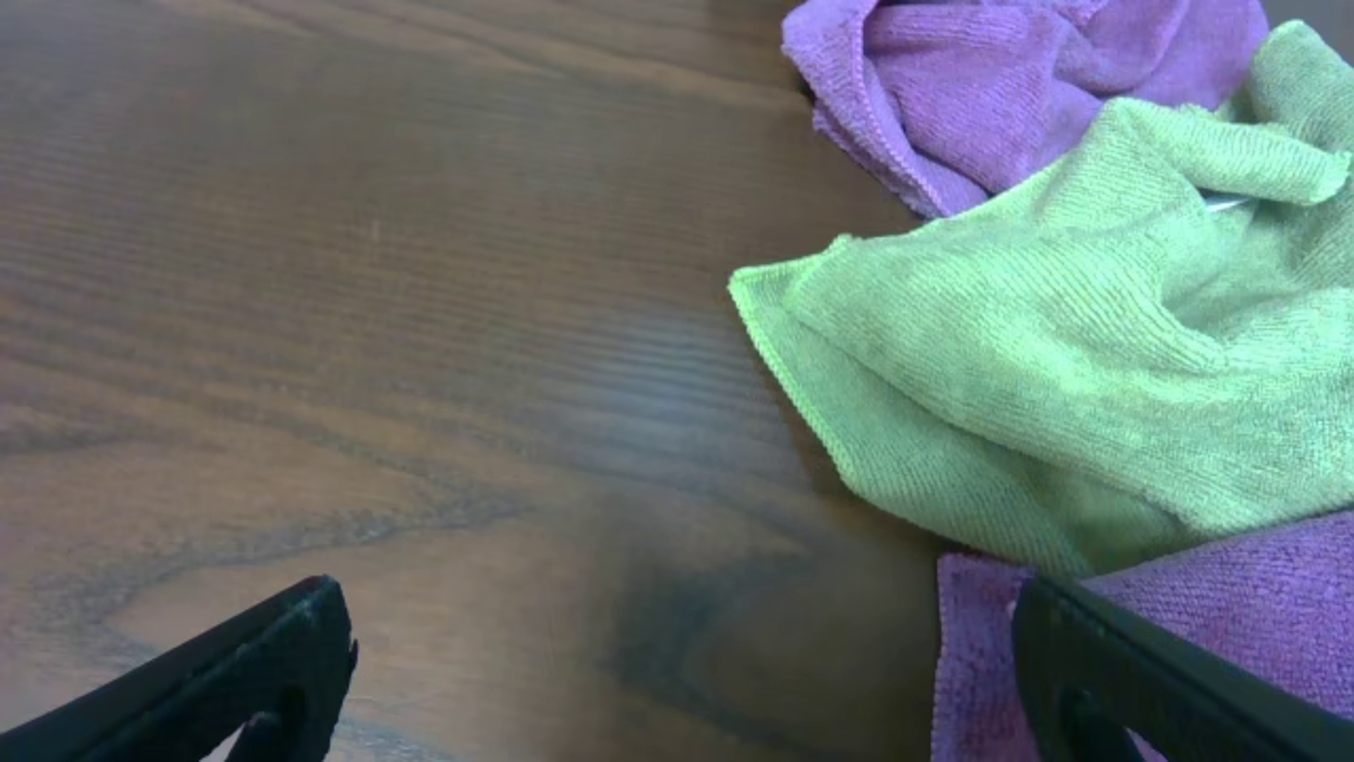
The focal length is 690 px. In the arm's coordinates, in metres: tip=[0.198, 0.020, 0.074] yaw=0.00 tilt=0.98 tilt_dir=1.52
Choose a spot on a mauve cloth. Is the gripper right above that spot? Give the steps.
Mauve cloth: at (1253, 593)
Going straight down, the gripper lands at: (642, 702)
Gap right in the picture ≈ 0.132 m
Gap up in the picture ≈ 0.019 m
Picture right, in the arm's axes = (cos(yaw), sin(yaw)) = (cos(0.00), sin(0.00)) = (1.000, 0.000)
Picture up, in the arm's axes = (-sin(yaw), cos(yaw)) = (0.000, 1.000)
Move = gap right · picture right + gap up · picture up = 0.132 · (1.000, 0.000) + 0.019 · (0.000, 1.000) = (0.132, 0.019) m
Target = tip + move = (0.198, 0.020) + (0.132, 0.019) = (0.330, 0.039) m
Length of the move = √(0.132² + 0.019²) = 0.133 m
Lined up (within 0.02 m)? 0.133 ≥ 0.02, so no
